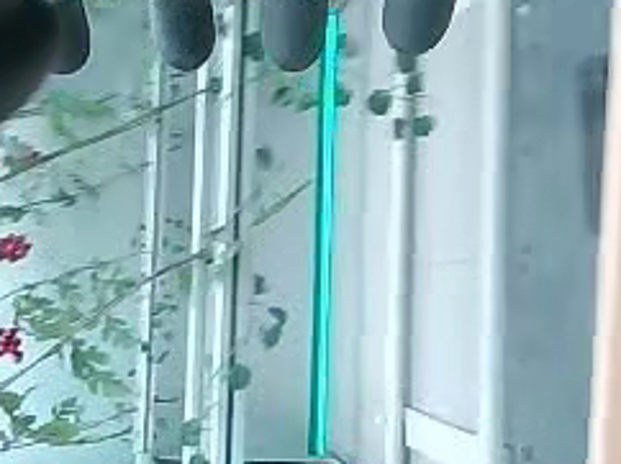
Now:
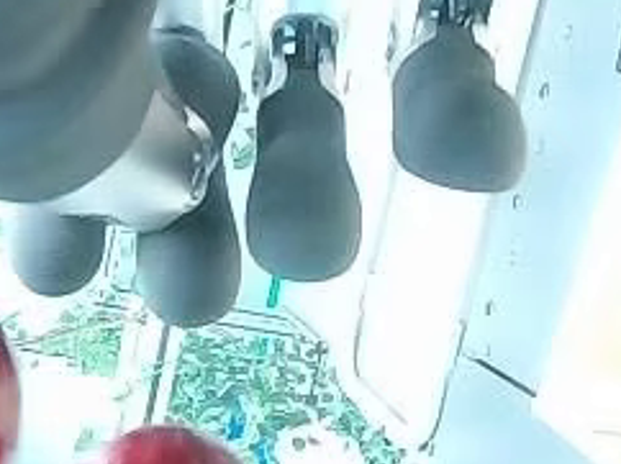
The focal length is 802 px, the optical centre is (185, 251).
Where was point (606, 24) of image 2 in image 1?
[567, 190]
